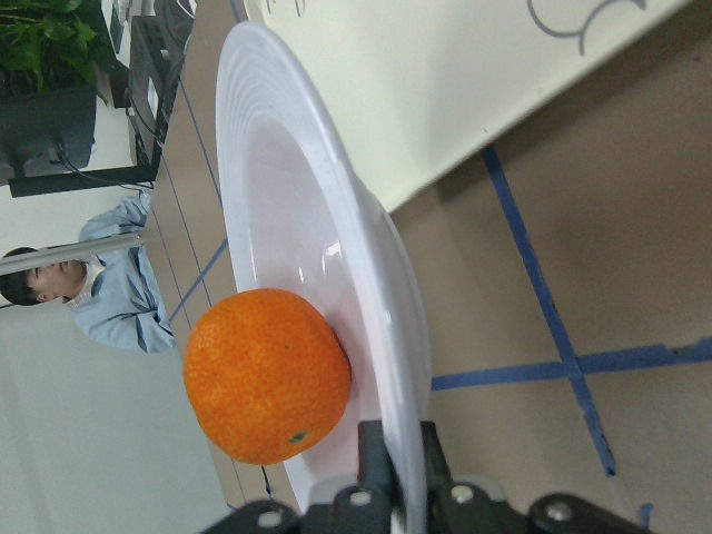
Q1. The spot at pixel 285,130 vs the spot at pixel 694,512: is the first one farther from the camera?
A1. No.

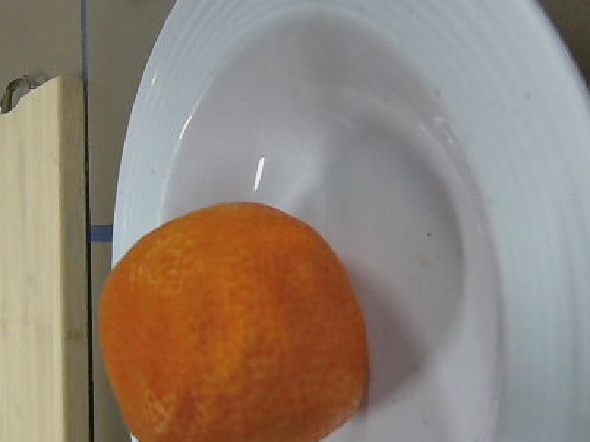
Q2. The spot at pixel 226,261 vs the spot at pixel 34,57: is the first one farther from the camera?
A2. No.

